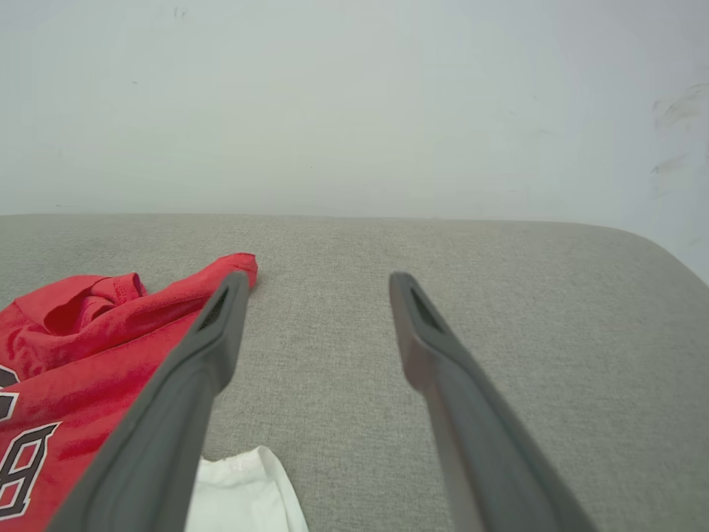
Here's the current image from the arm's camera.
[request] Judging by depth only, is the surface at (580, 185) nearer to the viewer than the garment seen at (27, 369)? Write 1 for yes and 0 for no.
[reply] 0
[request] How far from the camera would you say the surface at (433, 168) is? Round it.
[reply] roughly 24 in
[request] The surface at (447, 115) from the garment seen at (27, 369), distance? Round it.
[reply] roughly 23 in
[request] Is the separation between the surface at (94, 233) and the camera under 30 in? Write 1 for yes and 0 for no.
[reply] 1
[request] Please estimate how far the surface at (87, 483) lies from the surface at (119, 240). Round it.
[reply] roughly 18 in
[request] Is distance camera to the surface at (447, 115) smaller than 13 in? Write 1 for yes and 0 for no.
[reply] 0
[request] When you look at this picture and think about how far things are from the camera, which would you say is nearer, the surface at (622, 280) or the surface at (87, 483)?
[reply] the surface at (87, 483)
